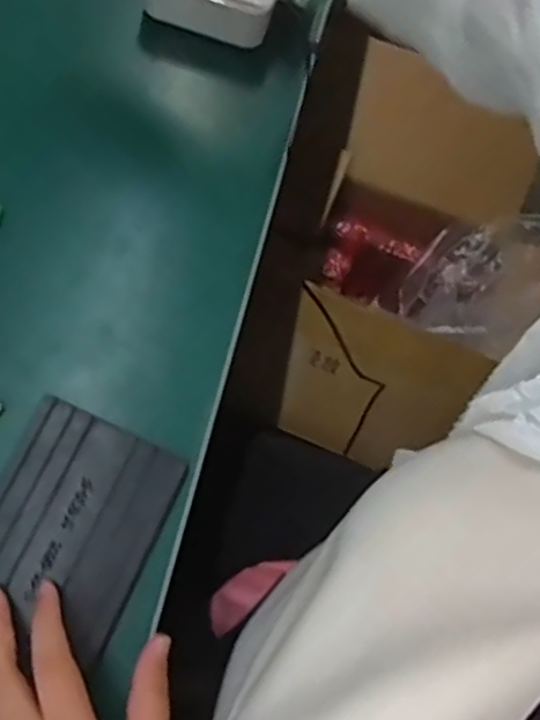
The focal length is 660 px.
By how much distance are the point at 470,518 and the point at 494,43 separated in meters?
0.23

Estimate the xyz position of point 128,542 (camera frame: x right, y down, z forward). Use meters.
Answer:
(-0.086, 0.109, 0.394)

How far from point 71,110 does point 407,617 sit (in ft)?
1.41

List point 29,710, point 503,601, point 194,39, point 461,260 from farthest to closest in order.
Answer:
point 461,260
point 194,39
point 29,710
point 503,601

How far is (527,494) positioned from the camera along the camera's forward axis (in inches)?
10.82

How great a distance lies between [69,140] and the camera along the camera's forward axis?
49.1 cm

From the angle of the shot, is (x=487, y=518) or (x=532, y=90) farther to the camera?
(x=532, y=90)

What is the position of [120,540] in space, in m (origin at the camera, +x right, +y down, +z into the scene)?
(-0.090, 0.107, 0.392)

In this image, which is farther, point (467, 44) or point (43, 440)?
point (43, 440)

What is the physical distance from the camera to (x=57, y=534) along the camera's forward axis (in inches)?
15.09

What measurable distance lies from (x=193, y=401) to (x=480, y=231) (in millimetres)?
556

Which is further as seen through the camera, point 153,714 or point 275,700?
point 153,714

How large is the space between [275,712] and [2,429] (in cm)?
22.5

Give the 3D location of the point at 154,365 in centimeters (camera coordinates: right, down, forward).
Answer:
(-7.6, 0.3, 42.1)

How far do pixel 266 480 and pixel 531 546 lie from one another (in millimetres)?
375

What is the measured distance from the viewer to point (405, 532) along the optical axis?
0.31 m

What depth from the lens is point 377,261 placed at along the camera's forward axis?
0.97 meters

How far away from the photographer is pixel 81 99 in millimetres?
502

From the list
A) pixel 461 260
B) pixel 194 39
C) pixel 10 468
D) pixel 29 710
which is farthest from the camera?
pixel 461 260

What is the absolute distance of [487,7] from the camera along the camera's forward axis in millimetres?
325

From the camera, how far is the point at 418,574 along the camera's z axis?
285mm

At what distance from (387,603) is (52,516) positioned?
20.3 centimetres

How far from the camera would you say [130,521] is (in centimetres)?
39.6
